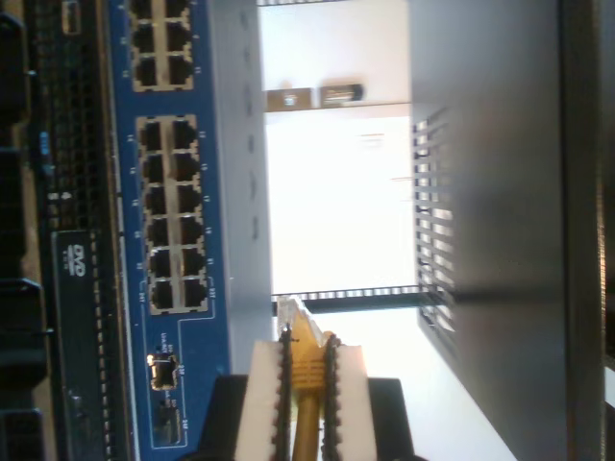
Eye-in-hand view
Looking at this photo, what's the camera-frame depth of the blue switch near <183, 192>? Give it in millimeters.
258
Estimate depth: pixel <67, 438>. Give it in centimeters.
25.4
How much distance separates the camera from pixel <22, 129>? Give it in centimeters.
24.2
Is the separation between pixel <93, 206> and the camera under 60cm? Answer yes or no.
yes
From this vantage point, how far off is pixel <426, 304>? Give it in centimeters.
64.6
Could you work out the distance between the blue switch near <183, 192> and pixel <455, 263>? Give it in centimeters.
29.0
